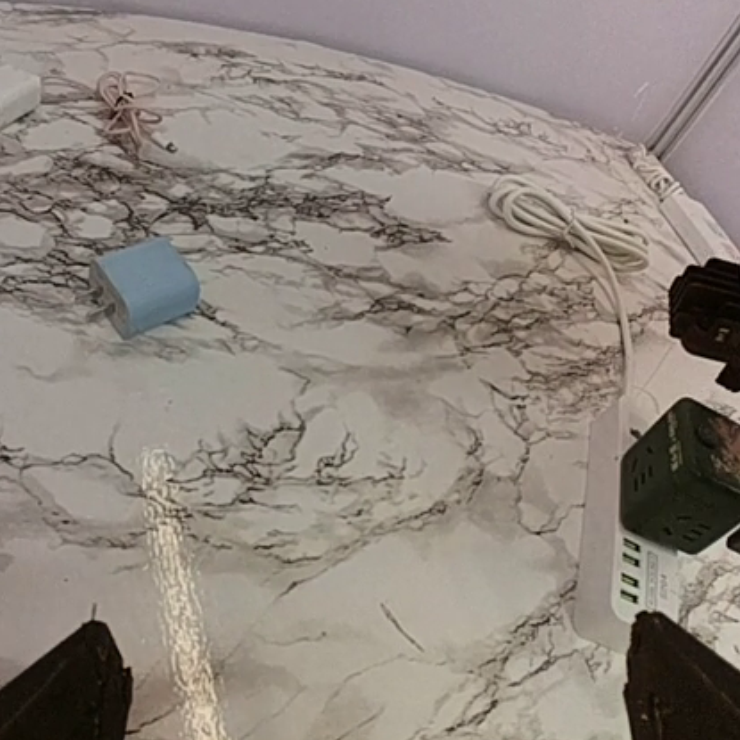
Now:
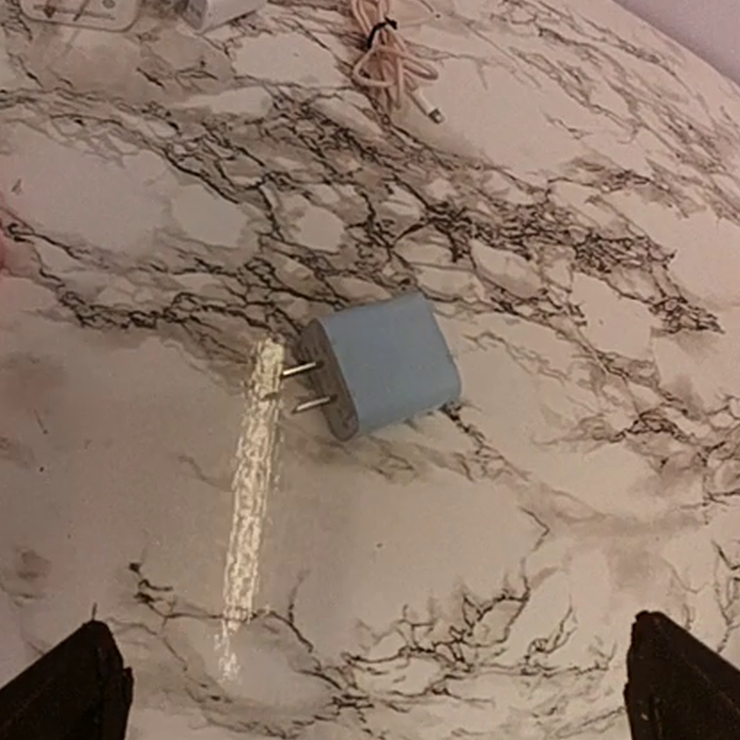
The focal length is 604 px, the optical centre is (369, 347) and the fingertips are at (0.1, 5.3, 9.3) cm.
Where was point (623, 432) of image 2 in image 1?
[361, 313]
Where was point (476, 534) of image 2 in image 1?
[247, 387]
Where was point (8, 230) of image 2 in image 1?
out of view
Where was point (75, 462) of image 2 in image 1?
out of view
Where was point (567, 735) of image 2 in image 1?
[383, 533]
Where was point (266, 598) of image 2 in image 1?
[92, 445]
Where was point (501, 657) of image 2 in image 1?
[294, 471]
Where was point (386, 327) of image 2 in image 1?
[136, 254]
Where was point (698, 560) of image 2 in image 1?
[469, 394]
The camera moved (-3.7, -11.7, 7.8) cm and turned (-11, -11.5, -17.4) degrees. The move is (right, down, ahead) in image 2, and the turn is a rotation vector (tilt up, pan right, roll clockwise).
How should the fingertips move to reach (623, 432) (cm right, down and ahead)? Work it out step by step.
Match in image 1: (361, 313)
Lens distortion: significant, but it mostly cancels in the depth
Without the rotation = (361, 313) rotated by (11, 11.5, 17.4) degrees = (513, 212)
Parallax in y = 212 - 432 = -220 px
Pixels from centre = 212 - 347 = -135 px
Depth = (focal length · move down - pixels from centre · move ahead) / parallax = (604 · (-11.7) - (-135) · 7.8) / (-220) = (-7066.8 - (-1053)) / (-220) = -6013.8 / (-220) = 27.3 cm
Right of the camera ≈ 12.3 cm
Down from the camera ≈ 4.1 cm
Offset = (right, down, depth) - fingertips = (12.3, 4.1, 27.3) - (0.1, 5.3, 9.3) = (12.2, -1.2, 18.0) cm
Would closing now pinch that exact spot? no
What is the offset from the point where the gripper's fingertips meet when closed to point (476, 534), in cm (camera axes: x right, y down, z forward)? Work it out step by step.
Match in image 1: (247, 387)
Lens distortion: small
Without the rotation = (247, 387) rotated by (11, 11.5, 17.4) degrees = (379, 252)
Parallax in y = 252 - 534 = -282 px
Pixels from centre = 252 - 347 = -95 px
Depth = (focal length · move down - pixels from centre · move ahead) / parallax = (604 · (-11.7) - (-95) · 7.8) / (-282) = (-7066.8 - (-741)) / (-282) = -6325.8 / (-282) = 22.4 cm
Right of the camera ≈ 4.2 cm
Down from the camera ≈ 7.2 cm
Offset = (right, down, depth) - fingertips = (4.2, 7.2, 22.4) - (0.1, 5.3, 9.3) = (4.1, 1.9, 13.1) cm
Would closing now pinch that exact spot? no
